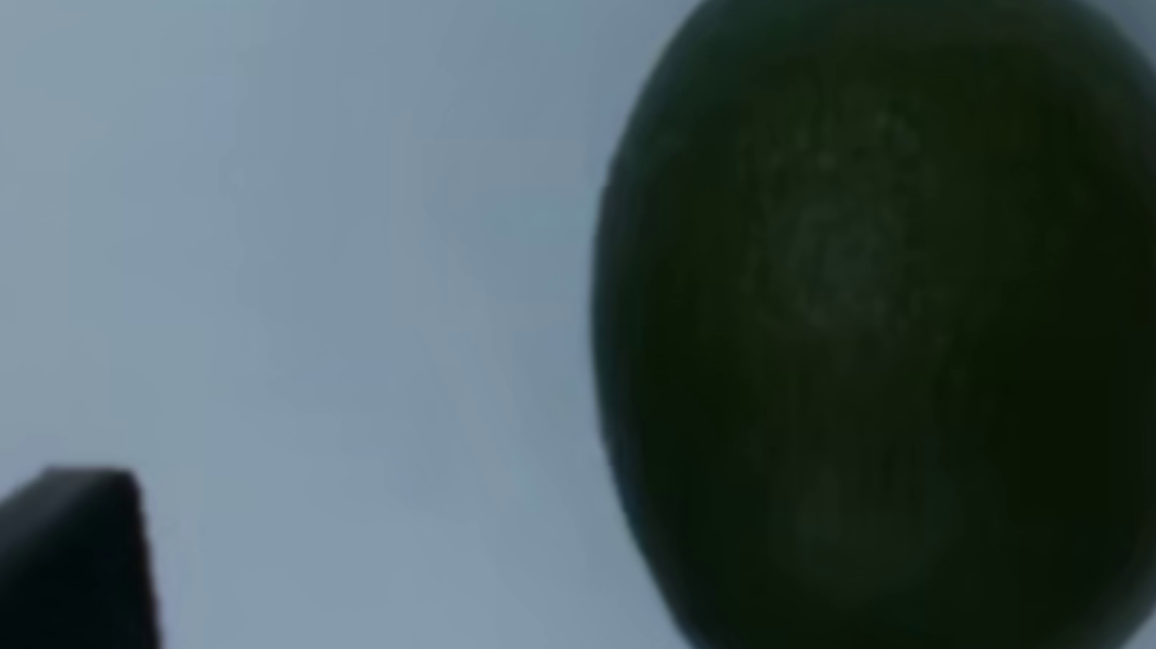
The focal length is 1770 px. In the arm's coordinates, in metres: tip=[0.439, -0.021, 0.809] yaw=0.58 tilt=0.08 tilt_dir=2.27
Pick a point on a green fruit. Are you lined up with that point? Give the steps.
Green fruit: pixel (915, 283)
Going straight down, the gripper lands at: (795, 402)
Error right in the picture ≈ 0.010 m
Error up in the picture ≈ 0.009 m
Picture right, in the arm's axes = (cos(yaw), sin(yaw)) = (cos(0.58), sin(0.58)) = (0.836, 0.548)
Picture up, in the arm's axes = (-sin(yaw), cos(yaw)) = (-0.548, 0.836)
Move = error right · picture right + error up · picture up = 0.010 · (0.836, 0.548) + 0.009 · (-0.548, 0.836) = (0.003, 0.013) m
Goal = tip + move = (0.439, -0.021) + (0.003, 0.013) = (0.442, -0.008) m
Distance to move = √(0.003² + 0.013²) = 0.013 m
Lined up (within 0.02 m)? 0.013 < 0.02, so yes
